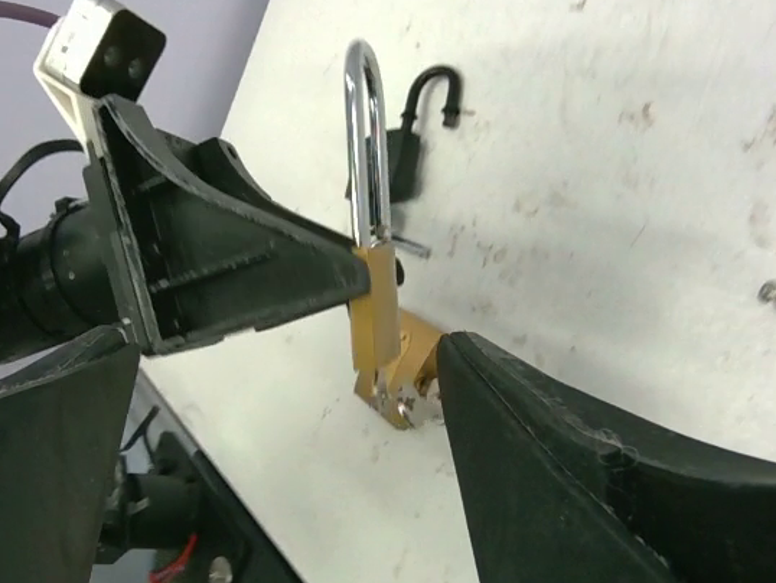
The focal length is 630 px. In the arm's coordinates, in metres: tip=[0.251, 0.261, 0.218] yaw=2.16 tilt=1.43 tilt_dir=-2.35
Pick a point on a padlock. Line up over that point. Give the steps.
Padlock: at (378, 322)
Where the gripper would land: (696, 438)
Error right in the image ≈ -0.040 m
Error up in the image ≈ 0.033 m
Image right, in the arm's axes = (cos(yaw), sin(yaw)) = (cos(2.16), sin(2.16)) = (-0.556, 0.831)
Image up, in the arm's axes = (-sin(yaw), cos(yaw)) = (-0.831, -0.556)
Move = error right × image right + error up × image up = -0.040 × (-0.556, 0.831) + 0.033 × (-0.831, -0.556) = (-0.005, -0.052) m
New position = tip + move = (0.251, 0.261) + (-0.005, -0.052) = (0.246, 0.209) m
Length of the move = √((-0.005)² + (-0.052)²) = 0.052 m
Lined up before the move (within 0.02 m)? 0.052 ≥ 0.02, so no
